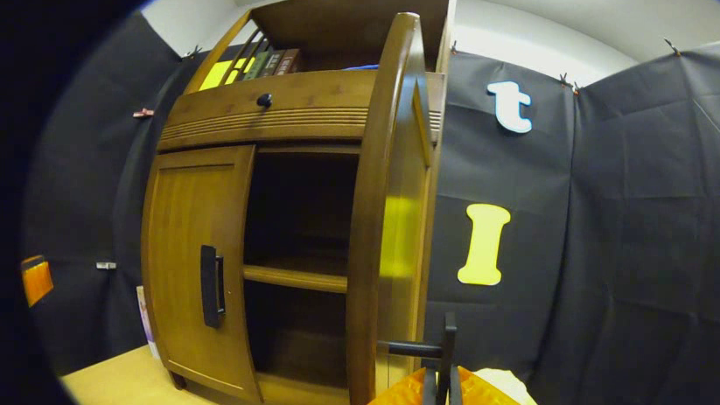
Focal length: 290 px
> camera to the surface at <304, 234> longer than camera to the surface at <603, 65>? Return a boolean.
false
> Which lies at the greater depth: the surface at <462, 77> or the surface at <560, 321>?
the surface at <462, 77>
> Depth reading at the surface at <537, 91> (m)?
about 0.960 m
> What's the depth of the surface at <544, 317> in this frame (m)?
about 0.840 m
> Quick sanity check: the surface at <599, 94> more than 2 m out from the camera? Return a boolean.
false
